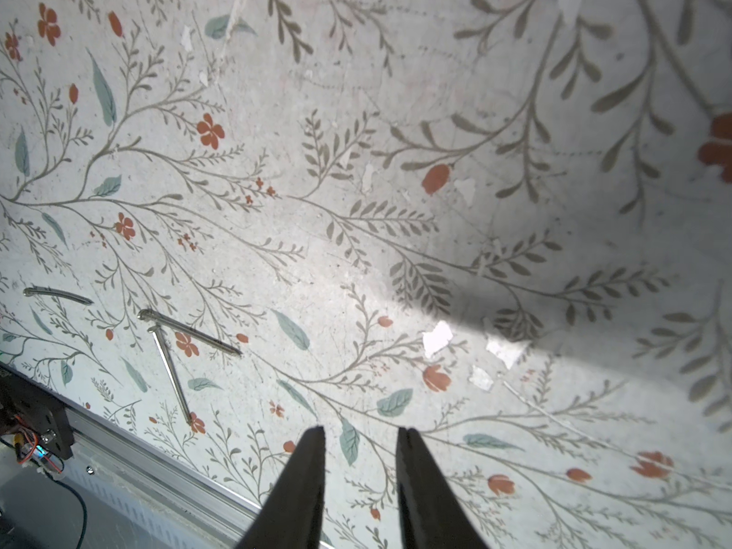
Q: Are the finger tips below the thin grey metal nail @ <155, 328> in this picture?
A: yes
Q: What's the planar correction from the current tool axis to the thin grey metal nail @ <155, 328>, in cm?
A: left by 13.4 cm; down by 3.2 cm
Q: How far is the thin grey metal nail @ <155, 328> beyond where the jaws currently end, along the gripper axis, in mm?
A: 96 mm
